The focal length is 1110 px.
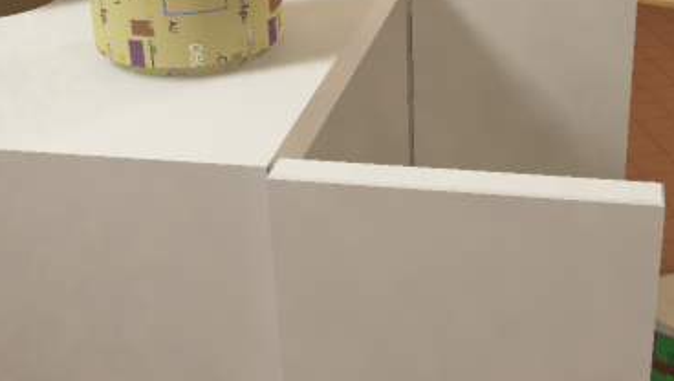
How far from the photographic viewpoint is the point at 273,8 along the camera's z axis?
1.458 feet

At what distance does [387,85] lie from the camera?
2.015 ft

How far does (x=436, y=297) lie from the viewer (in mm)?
363

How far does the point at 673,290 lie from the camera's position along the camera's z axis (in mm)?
683

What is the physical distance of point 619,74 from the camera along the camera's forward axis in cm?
62.0

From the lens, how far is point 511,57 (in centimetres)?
61.4

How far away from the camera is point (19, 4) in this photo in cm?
51.7
